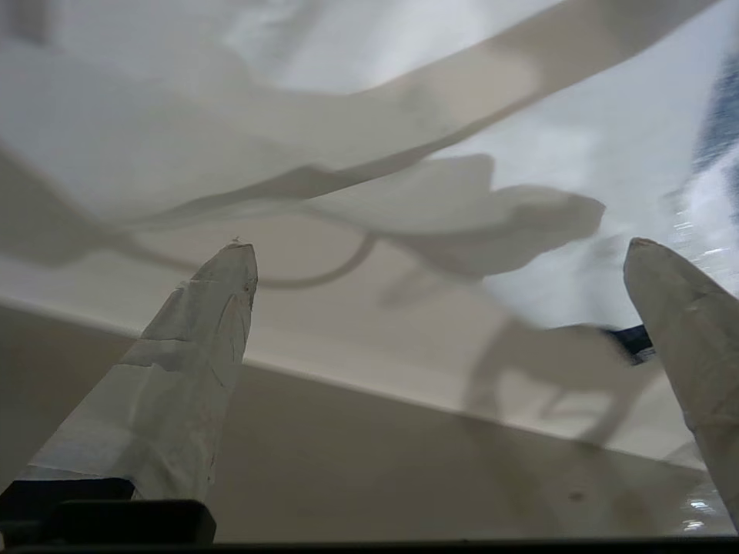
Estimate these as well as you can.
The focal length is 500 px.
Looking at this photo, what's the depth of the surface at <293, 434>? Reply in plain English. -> It's roughly 9.5 inches from the lens.
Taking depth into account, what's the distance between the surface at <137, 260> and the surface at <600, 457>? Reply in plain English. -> The distance is about 11.7 inches.
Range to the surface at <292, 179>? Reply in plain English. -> Somewhere near 7.8 inches.
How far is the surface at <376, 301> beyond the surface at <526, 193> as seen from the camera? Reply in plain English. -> About 1.4 inches.
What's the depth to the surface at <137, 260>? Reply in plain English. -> Around 8.7 inches.
